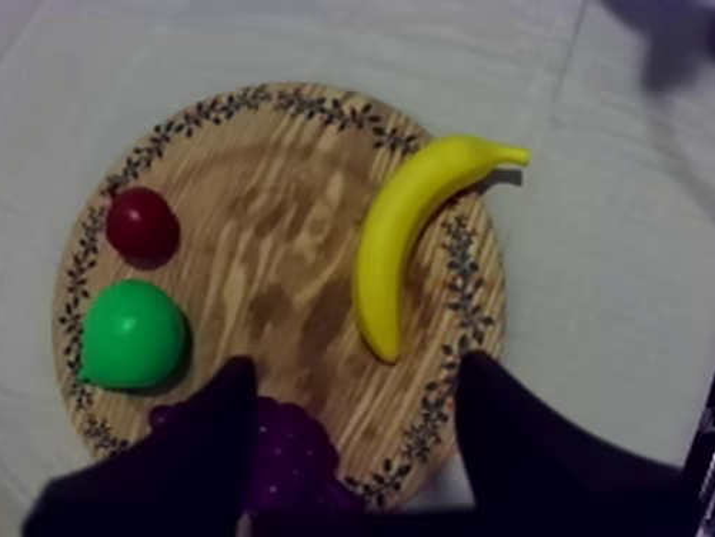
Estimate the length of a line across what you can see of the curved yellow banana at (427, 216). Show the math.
Real size ≈ 13.8 cm
Edges: (357, 318), (483, 138)
Apparent size = √((483 - 357)² + (318 - 138)²) = 220 px
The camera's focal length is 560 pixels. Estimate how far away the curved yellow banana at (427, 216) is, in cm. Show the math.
Distance from the camera = focal length × real size / apparent size = 560 × 13.8 / 220 = 35.1 cm
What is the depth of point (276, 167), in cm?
39.6
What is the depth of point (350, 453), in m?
0.326
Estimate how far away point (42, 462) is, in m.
0.370
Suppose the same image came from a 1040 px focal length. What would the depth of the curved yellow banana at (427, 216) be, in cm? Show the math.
Distance from the camera = focal length × real size / apparent size = 1040 × 13.8 / 220 = 65.2 cm
